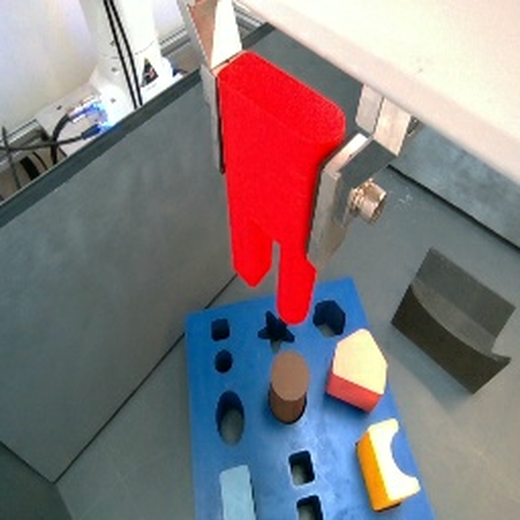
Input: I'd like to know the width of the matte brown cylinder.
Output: 36 mm.
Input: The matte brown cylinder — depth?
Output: 322 mm.
